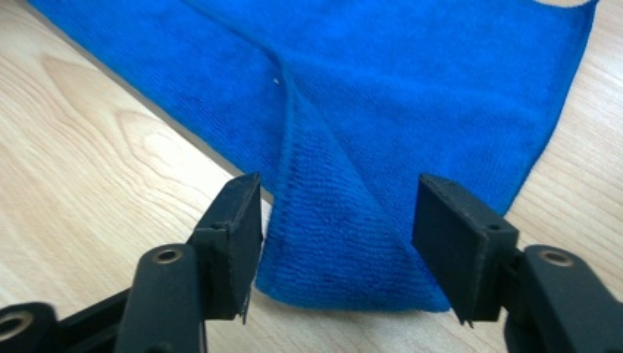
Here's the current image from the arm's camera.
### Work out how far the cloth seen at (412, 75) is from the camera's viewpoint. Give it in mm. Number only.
182

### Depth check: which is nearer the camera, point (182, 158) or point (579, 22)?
point (182, 158)

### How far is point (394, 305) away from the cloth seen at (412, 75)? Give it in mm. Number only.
129

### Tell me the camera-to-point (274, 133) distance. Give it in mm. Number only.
156

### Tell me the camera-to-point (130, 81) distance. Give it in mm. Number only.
164

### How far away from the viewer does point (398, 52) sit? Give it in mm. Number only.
191

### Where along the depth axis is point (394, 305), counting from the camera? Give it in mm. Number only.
108

